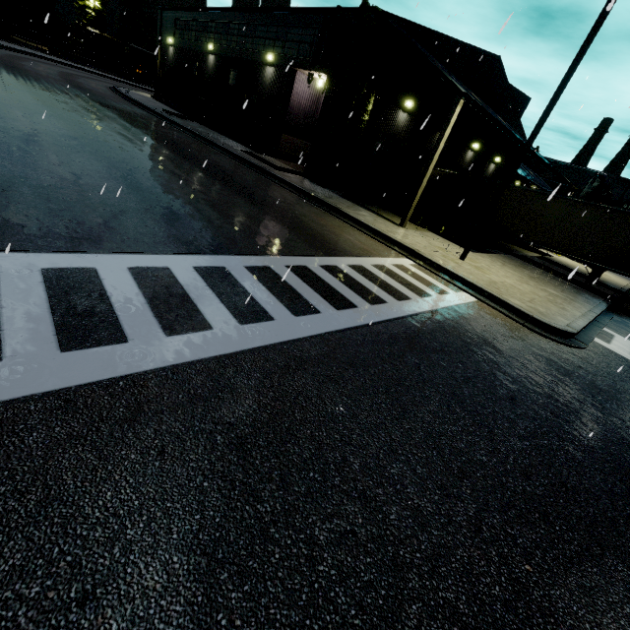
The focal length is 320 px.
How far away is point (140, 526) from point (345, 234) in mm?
10318

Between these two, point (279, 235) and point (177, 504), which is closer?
point (177, 504)

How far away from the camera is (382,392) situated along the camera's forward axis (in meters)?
4.40

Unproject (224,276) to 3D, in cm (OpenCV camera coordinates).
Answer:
(-167, -72, 583)

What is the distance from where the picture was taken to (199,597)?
2.04 meters

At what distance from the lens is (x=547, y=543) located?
10.4 ft

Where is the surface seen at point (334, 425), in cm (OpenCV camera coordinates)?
(22, 127, 361)

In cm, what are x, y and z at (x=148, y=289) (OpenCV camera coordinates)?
(-249, -38, 471)

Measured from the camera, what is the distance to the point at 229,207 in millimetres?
9680

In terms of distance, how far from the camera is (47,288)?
4.04 m

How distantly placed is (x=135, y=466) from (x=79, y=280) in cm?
309

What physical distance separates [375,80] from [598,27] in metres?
9.48

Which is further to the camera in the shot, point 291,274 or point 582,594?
point 291,274

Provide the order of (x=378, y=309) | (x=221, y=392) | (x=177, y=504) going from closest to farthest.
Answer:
(x=177, y=504)
(x=221, y=392)
(x=378, y=309)

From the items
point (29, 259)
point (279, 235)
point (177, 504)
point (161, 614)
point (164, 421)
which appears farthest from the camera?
point (279, 235)

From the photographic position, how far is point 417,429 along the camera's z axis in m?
3.99

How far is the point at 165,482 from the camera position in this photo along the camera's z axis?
8.36ft

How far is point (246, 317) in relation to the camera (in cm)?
491

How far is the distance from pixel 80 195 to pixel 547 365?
1098 centimetres

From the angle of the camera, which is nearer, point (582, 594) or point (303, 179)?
point (582, 594)

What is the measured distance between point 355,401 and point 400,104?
1994 centimetres

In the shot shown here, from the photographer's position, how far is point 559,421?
521 centimetres

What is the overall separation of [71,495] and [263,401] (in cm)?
179
